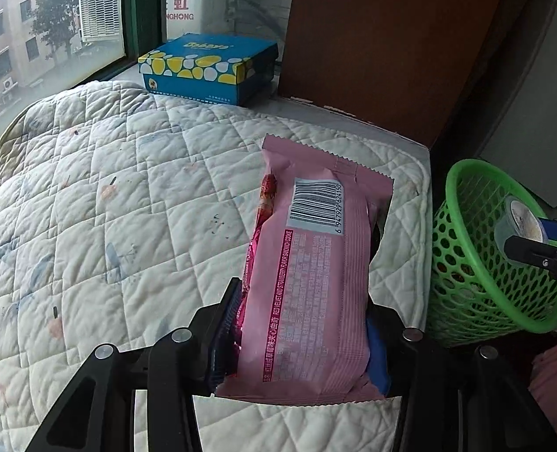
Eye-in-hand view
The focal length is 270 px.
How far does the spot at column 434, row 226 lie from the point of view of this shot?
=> 31.7 centimetres
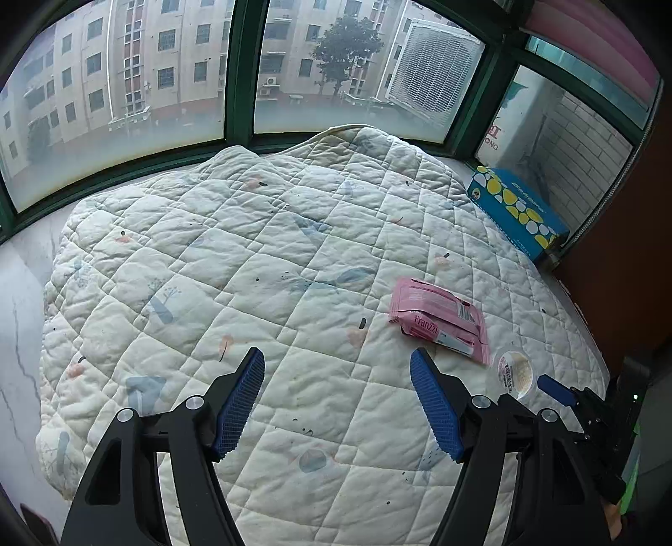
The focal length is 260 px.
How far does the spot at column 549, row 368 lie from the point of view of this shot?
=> 26.6 centimetres
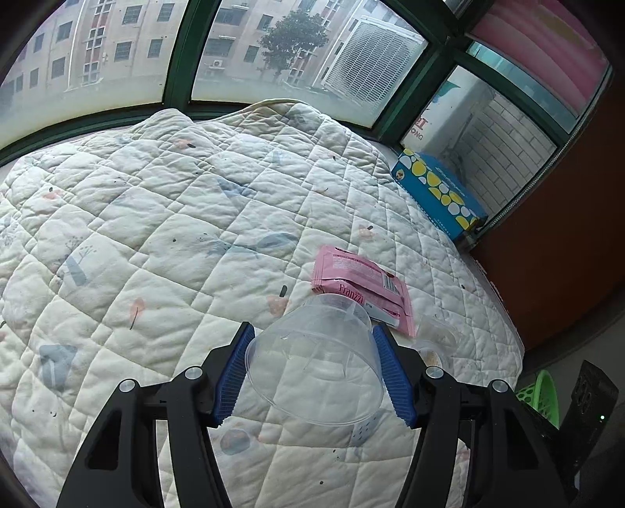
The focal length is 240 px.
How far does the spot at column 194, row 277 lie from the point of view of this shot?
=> 19.6 centimetres
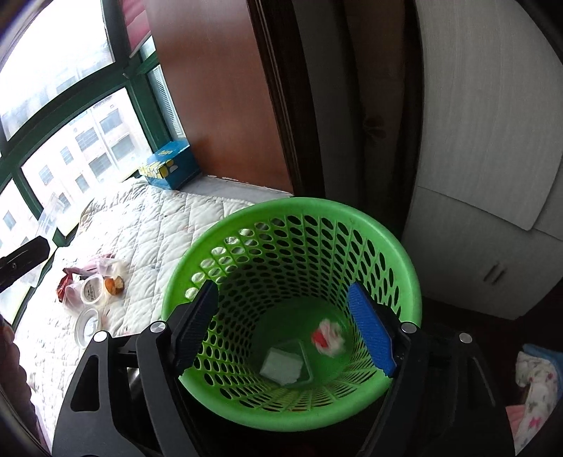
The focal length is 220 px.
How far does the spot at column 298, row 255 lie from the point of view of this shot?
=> 34.3 centimetres
